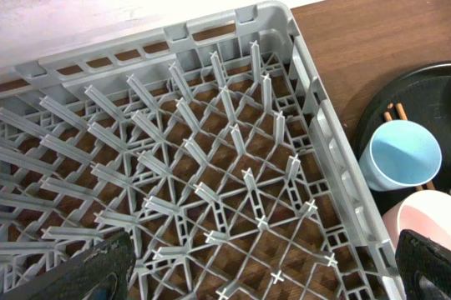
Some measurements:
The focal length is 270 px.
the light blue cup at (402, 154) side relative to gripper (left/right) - Right.
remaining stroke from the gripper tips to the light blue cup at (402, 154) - 9.2 in.
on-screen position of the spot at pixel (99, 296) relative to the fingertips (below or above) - Below.
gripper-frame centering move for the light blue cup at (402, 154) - Right by 6.7 in / down by 3.2 in.
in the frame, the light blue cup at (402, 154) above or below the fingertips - Above.
